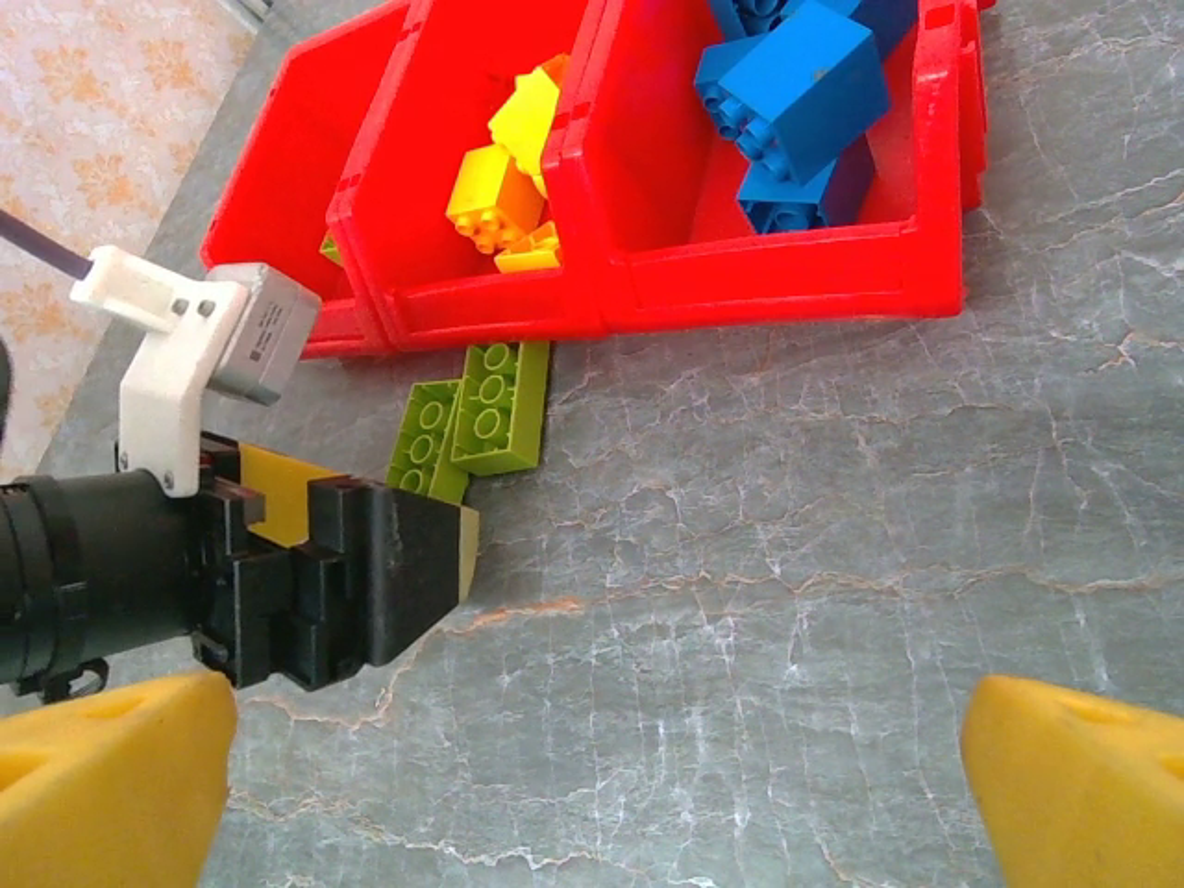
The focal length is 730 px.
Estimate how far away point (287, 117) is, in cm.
40.7
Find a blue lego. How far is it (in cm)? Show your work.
Pixel: (827, 202)
Endpoints: (743, 209), (872, 176)
Span in the image = sqrt((872 - 743)^2 + (209 - 176)^2) = 133 px
Real span ≈ 4.8 cm
Depth = focal length * real span / span in the image = 730 * 4.8 / 133 = 26.3 cm
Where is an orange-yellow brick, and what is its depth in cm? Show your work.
Pixel: (494, 204)
Endpoints: (457, 227), (520, 173)
Span in the image = sqrt((520 - 457)^2 + (227 - 173)^2) = 83 px
Real span ≈ 3.9 cm
Depth = focal length * real span / span in the image = 730 * 3.9 / 83 = 34.3 cm
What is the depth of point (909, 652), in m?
0.20
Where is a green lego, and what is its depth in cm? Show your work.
Pixel: (504, 387)
Endpoints: (493, 474), (508, 345)
Span in the image = sqrt((508 - 493)^2 + (474 - 345)^2) = 130 px
Real span ≈ 5.5 cm
Depth = focal length * real span / span in the image = 730 * 5.5 / 130 = 30.9 cm
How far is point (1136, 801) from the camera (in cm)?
6.6
